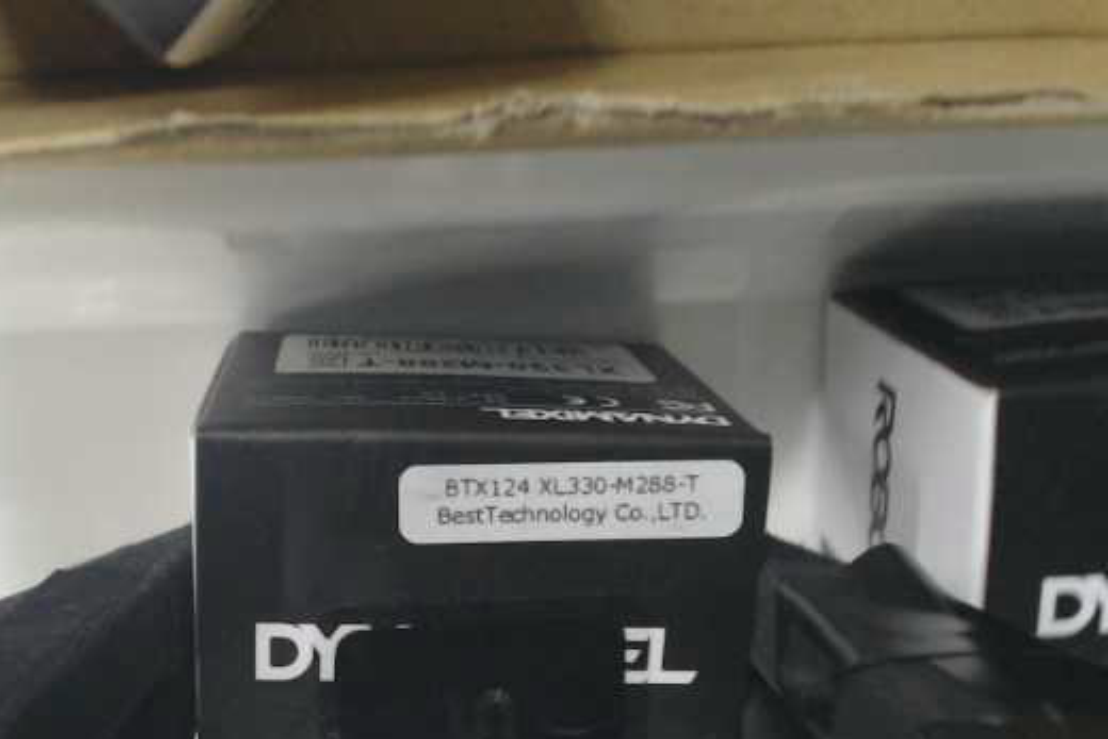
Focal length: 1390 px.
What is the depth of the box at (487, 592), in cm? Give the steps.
Physical span ≈ 5.8 cm
Edge pixels: (194, 592), (755, 592)
Span in the image = 755 - 194 = 561 px
Distance from the camera = focal length · physical span / span in the image = 1390 · 5.8 / 561 = 14.4 cm
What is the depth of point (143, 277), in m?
0.176
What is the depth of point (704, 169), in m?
0.140
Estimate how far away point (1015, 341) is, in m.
0.147
